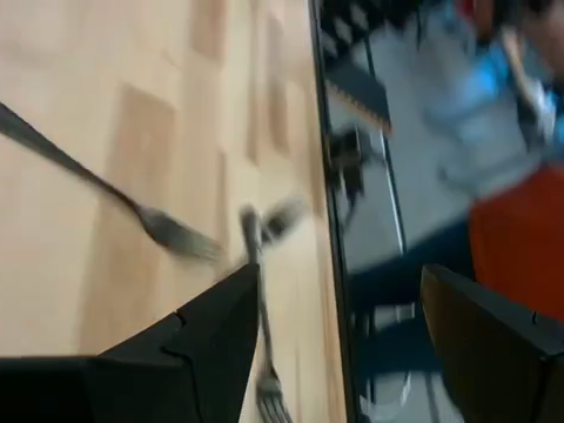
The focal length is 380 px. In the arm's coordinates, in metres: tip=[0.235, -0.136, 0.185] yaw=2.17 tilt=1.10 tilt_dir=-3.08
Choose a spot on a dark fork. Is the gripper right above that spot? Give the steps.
Dark fork: pixel (170, 234)
Going straight down, the gripper lands at: (102, 359)
Offset right in the image: about 0.025 m
Offset up in the image: about 0.091 m
Image right, in the arm's axes = (cos(yaw), sin(yaw)) = (cos(2.17), sin(2.17)) = (-0.564, 0.826)
Image up, in the arm's axes = (-sin(yaw), cos(yaw)) = (-0.826, -0.564)
Move = offset right * image right + offset up * image up = 0.025 * (-0.564, 0.826) + 0.091 * (-0.826, -0.564) = (-0.089, -0.031) m
New position = tip + move = (0.235, -0.136) + (-0.089, -0.031) = (0.146, -0.167) m
Distance to move = sqrt((-0.089)^2 + (-0.031)^2) = 0.094 m
Lined up (within 0.02 m)? 0.094 >= 0.02, so no
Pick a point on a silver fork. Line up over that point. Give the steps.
Silver fork: pixel (260, 233)
Going straight down, the gripper lands at: (102, 359)
Offset right in the image: about 0.107 m
Offset up in the image: about 0.121 m
Image right, in the arm's axes = (cos(yaw), sin(yaw)) = (cos(2.17), sin(2.17)) = (-0.564, 0.826)
Image up, in the arm's axes = (-sin(yaw), cos(yaw)) = (-0.826, -0.564)
Move = offset right * image right + offset up * image up = 0.107 * (-0.564, 0.826) + 0.121 * (-0.826, -0.564) = (-0.160, 0.020) m
New position = tip + move = (0.235, -0.136) + (-0.160, 0.020) = (0.075, -0.116) m
Distance to move = sqrt((-0.160)^2 + 0.020^2) = 0.161 m
Lined up to begin with (within 0.02 m)? 0.161 >= 0.02, so no
